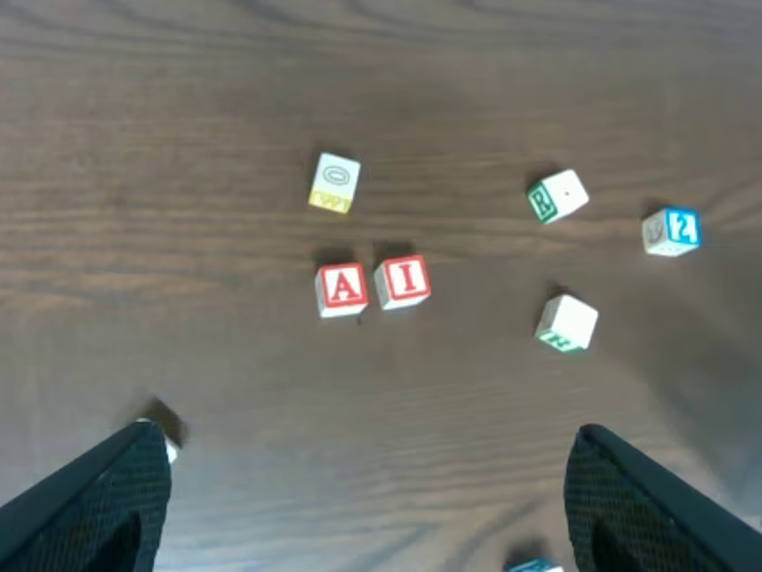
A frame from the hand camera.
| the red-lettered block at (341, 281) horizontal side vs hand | Left. |
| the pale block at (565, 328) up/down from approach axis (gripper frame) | 0.17 meters down. |
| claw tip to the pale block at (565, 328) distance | 0.36 meters. |
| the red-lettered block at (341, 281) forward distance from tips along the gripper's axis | 0.28 meters. |
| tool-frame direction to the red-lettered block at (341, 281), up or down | Down. |
